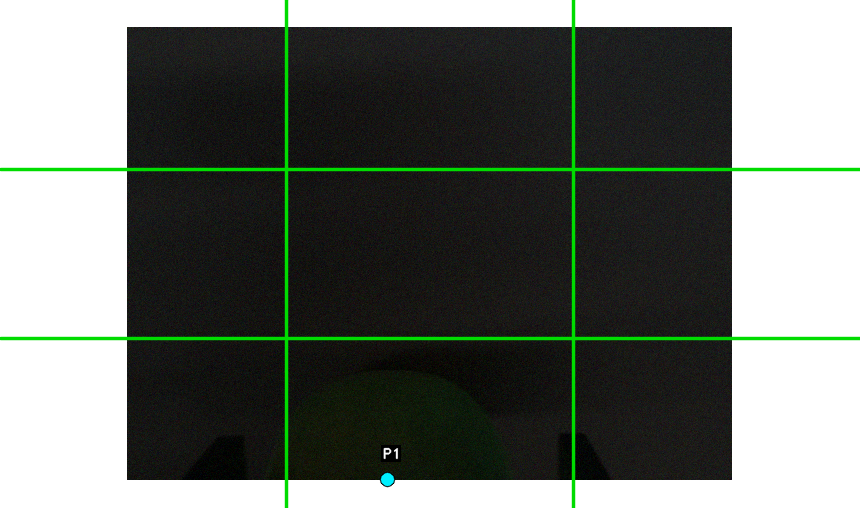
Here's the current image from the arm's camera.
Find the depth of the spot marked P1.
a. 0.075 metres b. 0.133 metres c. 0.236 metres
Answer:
b. 0.133 metres
